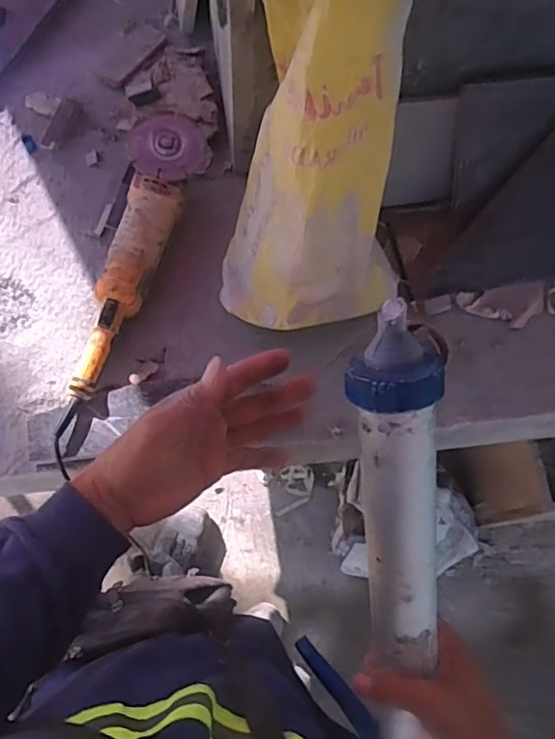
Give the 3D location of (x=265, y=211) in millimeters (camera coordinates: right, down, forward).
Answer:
(-16, -182, 693)

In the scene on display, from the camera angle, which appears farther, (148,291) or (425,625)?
(148,291)

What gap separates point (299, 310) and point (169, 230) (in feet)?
0.740

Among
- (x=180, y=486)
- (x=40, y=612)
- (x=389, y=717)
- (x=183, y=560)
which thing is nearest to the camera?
(x=40, y=612)

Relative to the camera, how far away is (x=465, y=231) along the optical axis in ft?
2.673

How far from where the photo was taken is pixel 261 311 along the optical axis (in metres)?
0.724

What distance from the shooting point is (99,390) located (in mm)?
728

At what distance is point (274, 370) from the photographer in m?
0.450

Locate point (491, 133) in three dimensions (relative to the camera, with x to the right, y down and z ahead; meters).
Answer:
(0.276, -0.301, 0.794)

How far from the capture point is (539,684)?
52.59 inches

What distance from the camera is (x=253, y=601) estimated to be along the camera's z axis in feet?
4.411

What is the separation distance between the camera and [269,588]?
1.361 m

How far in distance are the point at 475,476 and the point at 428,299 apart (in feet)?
2.378

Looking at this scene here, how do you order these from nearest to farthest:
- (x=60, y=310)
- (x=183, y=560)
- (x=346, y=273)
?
(x=346, y=273), (x=60, y=310), (x=183, y=560)

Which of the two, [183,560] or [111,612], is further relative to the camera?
[183,560]

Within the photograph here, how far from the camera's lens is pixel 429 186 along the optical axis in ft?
2.707

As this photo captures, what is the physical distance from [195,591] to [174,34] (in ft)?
2.765

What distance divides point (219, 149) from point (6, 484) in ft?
1.848

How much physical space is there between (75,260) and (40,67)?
0.341 meters

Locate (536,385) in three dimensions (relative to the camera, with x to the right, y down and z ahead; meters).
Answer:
(0.344, 0.026, 0.784)

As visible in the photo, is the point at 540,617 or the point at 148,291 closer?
the point at 148,291

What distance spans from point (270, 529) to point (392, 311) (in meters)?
1.138

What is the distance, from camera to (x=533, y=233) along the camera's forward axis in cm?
81.0
